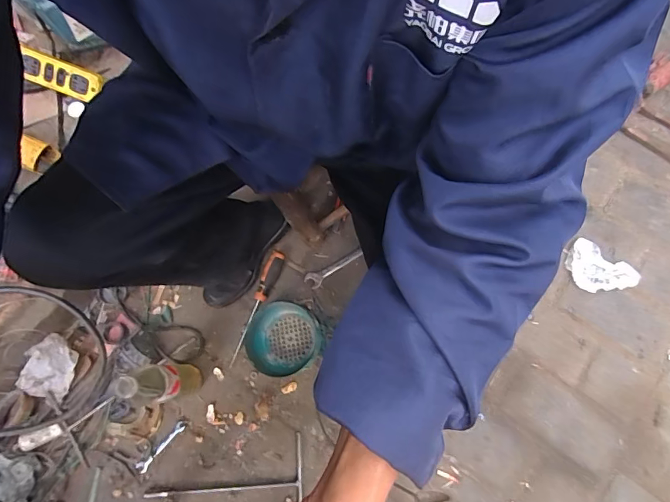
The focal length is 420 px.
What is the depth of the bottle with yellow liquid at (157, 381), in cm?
75.1
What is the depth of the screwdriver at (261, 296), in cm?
87.8
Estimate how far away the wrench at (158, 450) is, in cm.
83.2
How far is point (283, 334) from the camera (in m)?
0.83
